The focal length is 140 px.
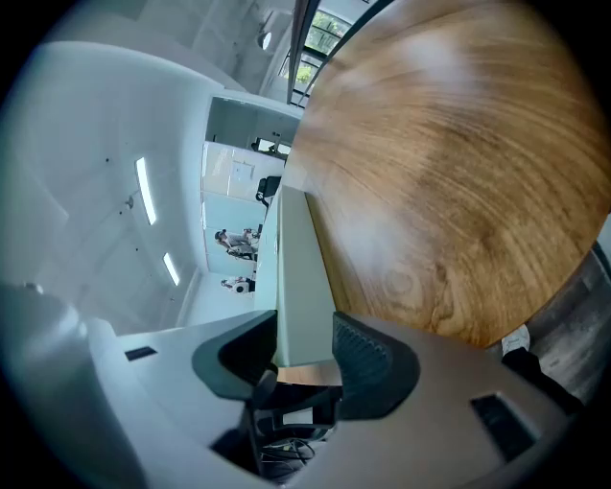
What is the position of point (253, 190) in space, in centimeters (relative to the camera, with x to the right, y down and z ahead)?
(-115.3, -120.3, 299.0)

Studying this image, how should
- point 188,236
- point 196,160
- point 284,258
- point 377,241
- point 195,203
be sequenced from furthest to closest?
point 188,236 > point 195,203 > point 196,160 > point 284,258 > point 377,241

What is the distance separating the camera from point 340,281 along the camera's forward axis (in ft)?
0.487

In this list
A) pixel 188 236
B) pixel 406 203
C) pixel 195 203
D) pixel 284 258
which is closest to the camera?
pixel 406 203

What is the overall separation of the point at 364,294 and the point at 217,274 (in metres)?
5.814

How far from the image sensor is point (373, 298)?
0.103 m

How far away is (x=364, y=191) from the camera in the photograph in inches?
5.21

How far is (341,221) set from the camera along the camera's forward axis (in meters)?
0.164

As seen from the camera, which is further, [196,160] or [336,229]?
[196,160]

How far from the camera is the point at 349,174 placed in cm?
16.0

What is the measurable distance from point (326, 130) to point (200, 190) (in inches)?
143.11

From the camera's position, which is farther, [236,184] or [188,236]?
[188,236]

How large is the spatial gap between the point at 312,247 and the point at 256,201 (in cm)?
334.6

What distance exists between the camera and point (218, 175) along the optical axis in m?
2.641

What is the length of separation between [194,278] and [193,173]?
3379mm

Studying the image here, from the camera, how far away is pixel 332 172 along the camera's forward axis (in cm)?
20.6

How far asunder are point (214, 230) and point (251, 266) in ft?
5.716

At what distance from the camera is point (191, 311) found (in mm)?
3674

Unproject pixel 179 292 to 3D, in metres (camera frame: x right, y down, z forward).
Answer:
(-3.955, 1.553, 3.596)

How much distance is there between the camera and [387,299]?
9.1 centimetres

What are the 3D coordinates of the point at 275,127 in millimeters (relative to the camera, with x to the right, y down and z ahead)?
(-1093, -4301, 4343)

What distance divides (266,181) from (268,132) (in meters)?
3.338
